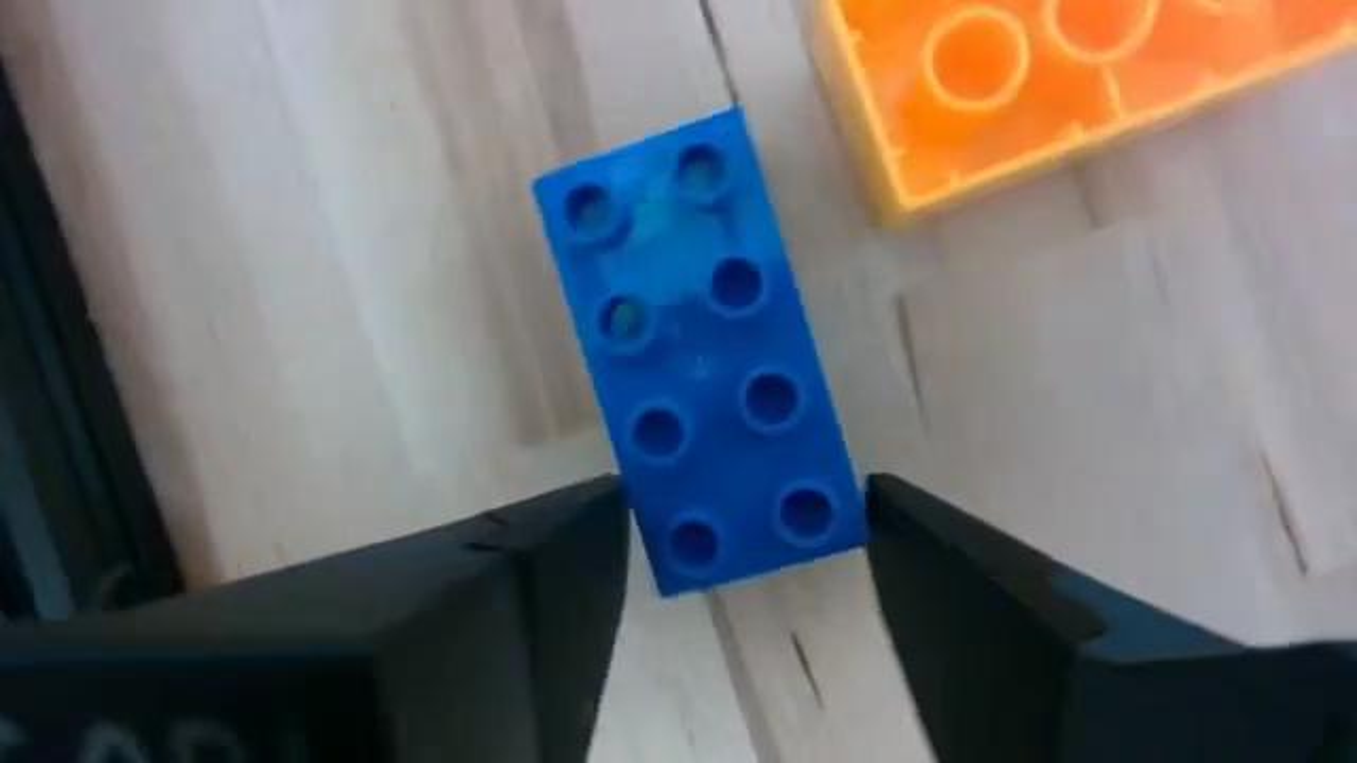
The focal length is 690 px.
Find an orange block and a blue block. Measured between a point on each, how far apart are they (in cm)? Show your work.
Orange block: at (987, 85), depth: about 8.5 cm
Blue block: at (658, 210), depth: about 8.2 cm
Gap in the image plane: about 4.4 cm
Depth gap = 8.5 - 8.2 = 0.3 cm
Straight-line distance = sqrt(gap in the image plane^2 + depth gap^2) = sqrt(4.4^2 + 0.3^2) = 4.4 cm
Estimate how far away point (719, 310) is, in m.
0.082
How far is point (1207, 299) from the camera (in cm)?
9.7
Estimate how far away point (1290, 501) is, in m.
0.099
